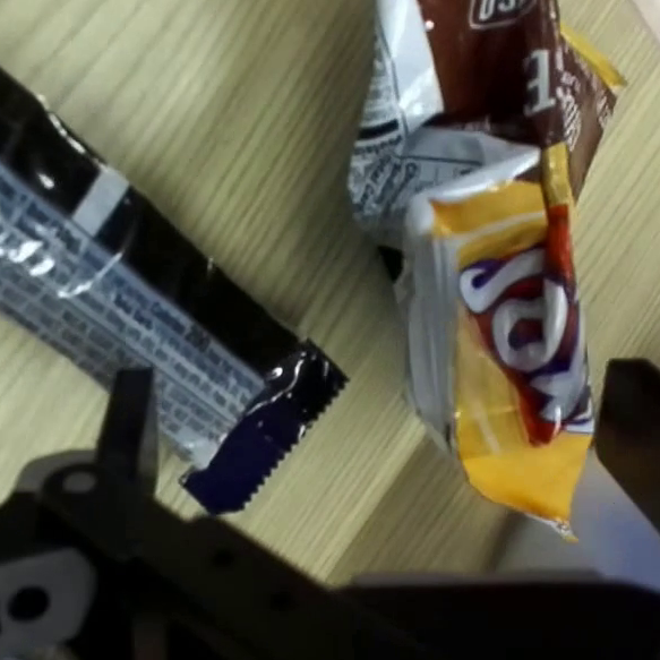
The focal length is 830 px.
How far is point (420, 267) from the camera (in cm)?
16.6
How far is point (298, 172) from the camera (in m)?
0.196
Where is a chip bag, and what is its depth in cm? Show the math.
Position in the image: (490, 93)
Edge pixels: (353, 208), (569, 226)
Span in pixels = sqrt((569 - 353)^2 + (226 - 208)^2) = 217 px
True span: about 4.5 cm
Depth = focal length * true span / span in pixels = 830 * 4.5 / 217 = 17.2 cm
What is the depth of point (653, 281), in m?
0.276
